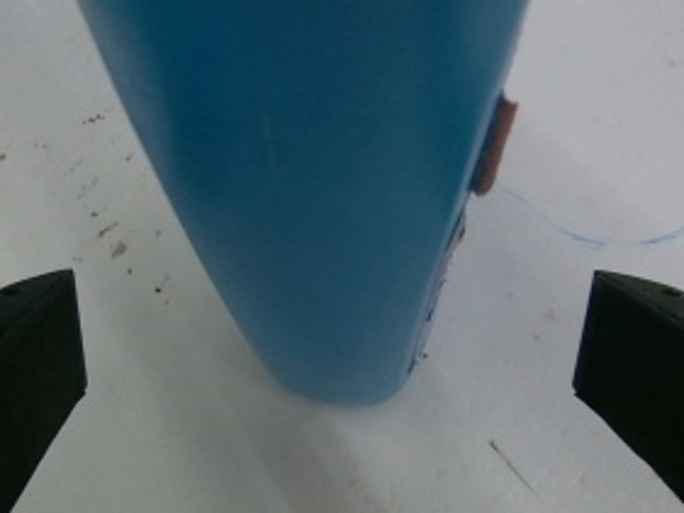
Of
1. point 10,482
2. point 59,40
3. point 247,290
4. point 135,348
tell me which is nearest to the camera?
point 10,482

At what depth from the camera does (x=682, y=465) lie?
8.0cm

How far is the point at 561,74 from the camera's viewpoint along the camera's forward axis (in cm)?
20.5

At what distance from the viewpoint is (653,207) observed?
181 millimetres

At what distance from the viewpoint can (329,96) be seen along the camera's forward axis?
0.206ft

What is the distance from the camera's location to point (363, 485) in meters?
0.147

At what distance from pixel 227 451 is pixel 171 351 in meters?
0.036

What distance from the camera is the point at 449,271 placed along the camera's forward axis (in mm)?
173

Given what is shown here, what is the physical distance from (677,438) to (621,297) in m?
0.021

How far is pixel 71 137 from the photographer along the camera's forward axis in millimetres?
202

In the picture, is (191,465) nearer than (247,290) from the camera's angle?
No

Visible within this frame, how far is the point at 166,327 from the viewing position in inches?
6.60

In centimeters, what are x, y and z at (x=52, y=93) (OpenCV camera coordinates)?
(-12.4, -7.0, 21.3)

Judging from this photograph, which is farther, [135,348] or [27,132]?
[27,132]

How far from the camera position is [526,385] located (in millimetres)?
158

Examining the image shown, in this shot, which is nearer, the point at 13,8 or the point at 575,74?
the point at 575,74

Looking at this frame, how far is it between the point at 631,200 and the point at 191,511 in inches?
6.57

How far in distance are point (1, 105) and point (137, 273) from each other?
0.110 meters

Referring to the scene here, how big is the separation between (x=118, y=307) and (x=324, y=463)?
0.276 feet

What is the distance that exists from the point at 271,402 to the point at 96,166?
0.115 meters

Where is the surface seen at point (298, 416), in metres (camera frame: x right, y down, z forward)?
(-0.013, 0.047, 0.155)

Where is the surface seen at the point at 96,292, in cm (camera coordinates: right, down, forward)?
(-8.5, 1.3, 17.3)

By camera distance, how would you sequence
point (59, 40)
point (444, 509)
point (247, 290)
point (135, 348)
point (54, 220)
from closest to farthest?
point (247, 290)
point (444, 509)
point (135, 348)
point (54, 220)
point (59, 40)
